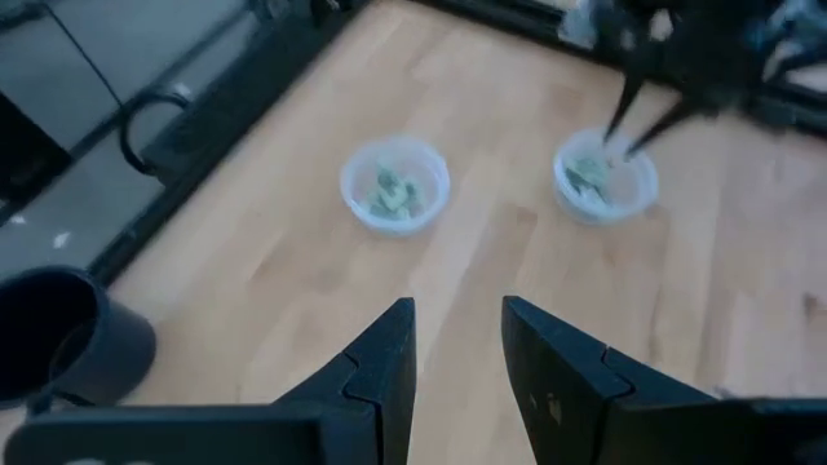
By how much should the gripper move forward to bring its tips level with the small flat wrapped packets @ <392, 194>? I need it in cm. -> 33.2 centimetres
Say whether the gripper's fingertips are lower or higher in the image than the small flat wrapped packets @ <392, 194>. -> lower
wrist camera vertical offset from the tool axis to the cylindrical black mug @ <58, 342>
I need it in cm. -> 15.2 centimetres down
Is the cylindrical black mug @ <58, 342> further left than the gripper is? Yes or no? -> yes
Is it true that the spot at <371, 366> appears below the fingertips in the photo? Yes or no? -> yes
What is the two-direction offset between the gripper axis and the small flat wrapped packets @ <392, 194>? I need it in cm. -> 3.7 centimetres left, 5.3 centimetres down
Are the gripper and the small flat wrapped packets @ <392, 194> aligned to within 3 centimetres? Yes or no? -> no
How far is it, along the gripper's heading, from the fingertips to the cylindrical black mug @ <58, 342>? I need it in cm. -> 20.5 centimetres
